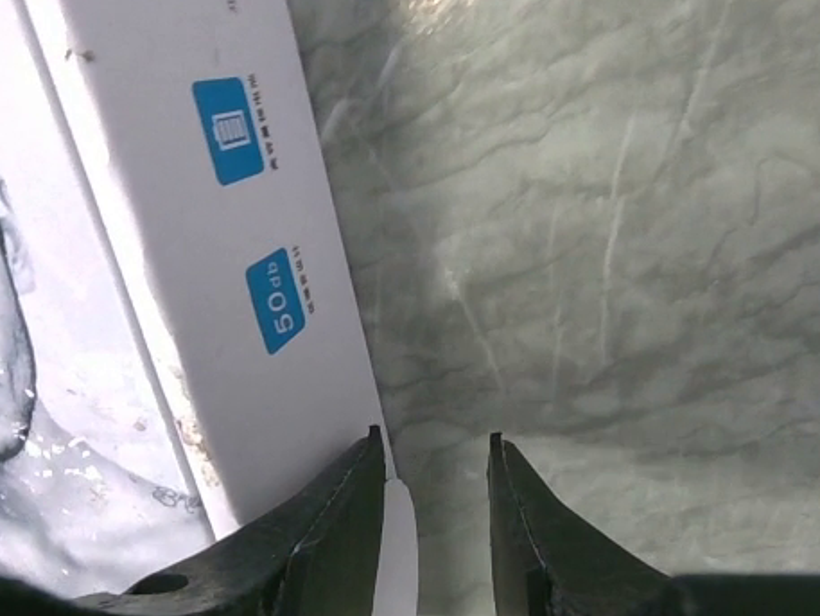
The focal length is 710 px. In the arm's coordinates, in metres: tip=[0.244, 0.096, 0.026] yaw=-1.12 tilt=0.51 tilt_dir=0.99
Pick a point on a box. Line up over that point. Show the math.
Box: at (119, 370)
Where the gripper would land: (458, 417)
Gap right in the image: about -0.038 m
Gap up in the image: about 0.033 m
Image right, in the arm's axes = (cos(yaw), sin(yaw)) = (cos(-1.12), sin(-1.12)) = (0.436, -0.900)
Image up, in the arm's axes = (-sin(yaw), cos(yaw)) = (0.900, 0.436)
Move = gap right * image right + gap up * image up = -0.038 * (0.436, -0.900) + 0.033 * (0.900, 0.436) = (0.013, 0.049) m
Target = tip + move = (0.244, 0.096) + (0.013, 0.049) = (0.257, 0.145) m
Length of the move = sqrt(0.013^2 + 0.049^2) = 0.051 m
Lined up before the move (within 0.02 m)? 0.051 >= 0.02, so no
